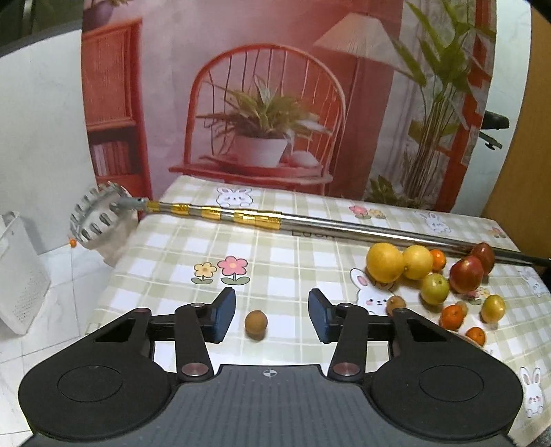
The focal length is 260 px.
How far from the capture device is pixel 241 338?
0.837 feet

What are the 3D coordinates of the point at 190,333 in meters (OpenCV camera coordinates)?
(-0.026, 0.034, 0.076)

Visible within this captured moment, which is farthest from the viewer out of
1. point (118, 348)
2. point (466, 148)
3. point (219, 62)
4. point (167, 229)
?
point (466, 148)

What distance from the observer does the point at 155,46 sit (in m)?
0.446

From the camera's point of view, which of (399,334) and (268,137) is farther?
(268,137)

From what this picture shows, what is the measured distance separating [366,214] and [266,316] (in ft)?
1.033

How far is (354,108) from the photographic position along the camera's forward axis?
1.887ft

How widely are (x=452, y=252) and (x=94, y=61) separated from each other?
941mm

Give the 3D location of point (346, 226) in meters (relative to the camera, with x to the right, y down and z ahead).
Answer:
(0.123, -0.006, 0.404)

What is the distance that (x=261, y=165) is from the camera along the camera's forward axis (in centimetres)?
66.9

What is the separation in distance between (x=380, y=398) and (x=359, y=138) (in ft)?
2.227

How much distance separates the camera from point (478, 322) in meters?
0.275

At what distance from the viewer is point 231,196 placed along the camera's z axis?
0.491m

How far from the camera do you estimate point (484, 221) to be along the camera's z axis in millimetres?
535

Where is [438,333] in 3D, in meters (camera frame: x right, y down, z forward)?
(0.057, 0.036, 0.068)

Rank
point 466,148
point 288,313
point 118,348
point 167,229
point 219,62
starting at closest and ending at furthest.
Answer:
point 118,348 → point 288,313 → point 167,229 → point 219,62 → point 466,148

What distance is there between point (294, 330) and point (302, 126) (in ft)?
1.655

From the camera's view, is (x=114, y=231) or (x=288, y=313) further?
(x=114, y=231)

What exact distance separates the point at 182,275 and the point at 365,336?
0.928ft

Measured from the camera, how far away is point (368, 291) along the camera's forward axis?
0.325m

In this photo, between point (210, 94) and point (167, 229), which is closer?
point (167, 229)

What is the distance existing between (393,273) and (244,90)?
1.668 feet

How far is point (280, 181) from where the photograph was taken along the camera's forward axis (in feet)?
2.283
